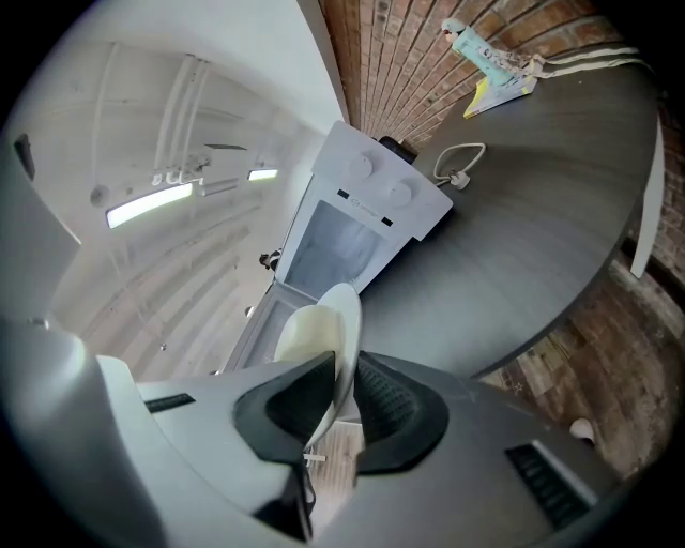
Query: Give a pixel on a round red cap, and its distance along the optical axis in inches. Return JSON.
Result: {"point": null, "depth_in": null}
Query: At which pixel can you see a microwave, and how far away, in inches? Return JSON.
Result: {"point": [364, 219], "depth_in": 13}
